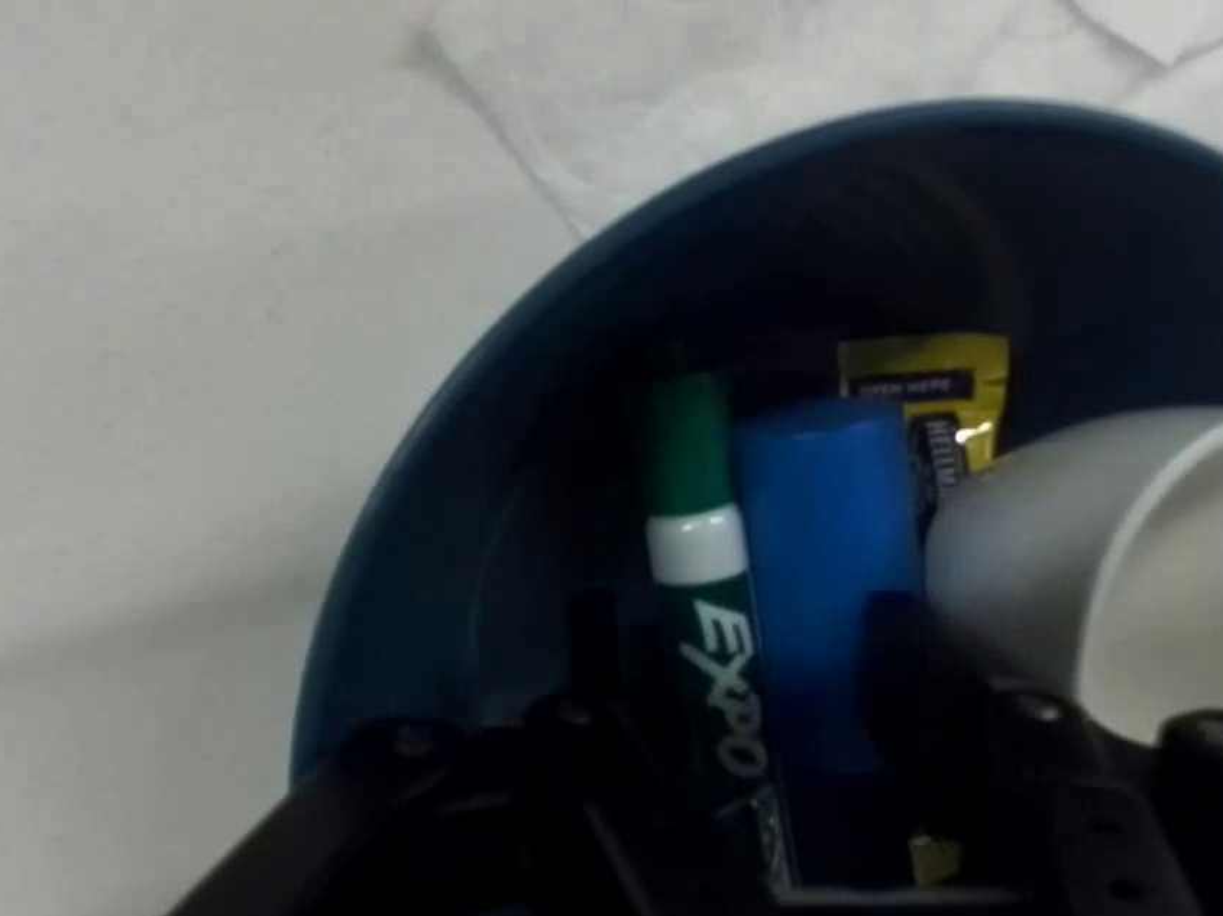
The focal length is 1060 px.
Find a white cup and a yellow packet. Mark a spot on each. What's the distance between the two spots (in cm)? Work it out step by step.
White cup: pixel (1162, 554), depth ≈ 16.4 cm
Yellow packet: pixel (944, 371), depth ≈ 17.7 cm
Difference across the image ≈ 4.2 cm
Depth difference = 17.7 - 16.4 = 1.3 cm
Total distance = √(difference across the image² + depth difference²) = √(4.2² + 1.3²) = 4.4 cm
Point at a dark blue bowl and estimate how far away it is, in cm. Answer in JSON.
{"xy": [1041, 222], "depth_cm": 15.1}
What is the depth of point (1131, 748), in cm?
12.7
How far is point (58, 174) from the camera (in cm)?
16.2
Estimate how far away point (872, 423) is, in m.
0.155
